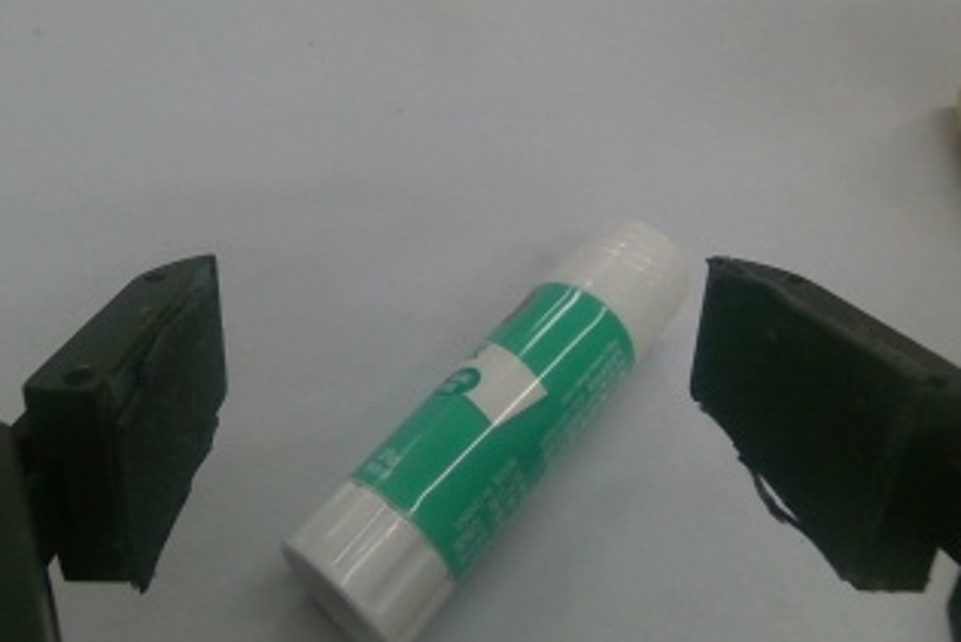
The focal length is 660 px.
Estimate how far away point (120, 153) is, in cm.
16.9
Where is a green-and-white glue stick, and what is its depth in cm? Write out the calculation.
Position in the image: (494, 430)
Endpoints: (447, 377), (543, 470)
Size in pixels = √((543 − 447)² + (470 − 377)²) = 134 px
Physical size ≈ 2.3 cm
Depth = focal length × physical size / size in pixels = 660 × 2.3 / 134 = 11.3 cm
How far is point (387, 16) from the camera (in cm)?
21.3
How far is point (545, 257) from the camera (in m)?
0.166
